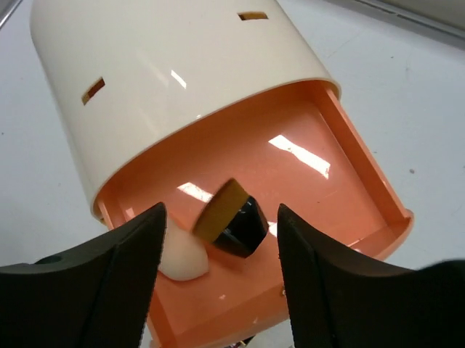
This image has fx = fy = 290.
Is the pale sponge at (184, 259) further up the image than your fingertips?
no

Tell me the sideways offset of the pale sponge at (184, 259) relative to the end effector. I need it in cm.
left: 2.6 centimeters

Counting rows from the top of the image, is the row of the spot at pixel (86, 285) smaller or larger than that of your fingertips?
larger

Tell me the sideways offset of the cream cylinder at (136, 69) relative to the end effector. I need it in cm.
left: 5.2 centimeters

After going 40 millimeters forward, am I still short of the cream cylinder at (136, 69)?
yes

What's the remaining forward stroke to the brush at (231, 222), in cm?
approximately 0.8 centimeters

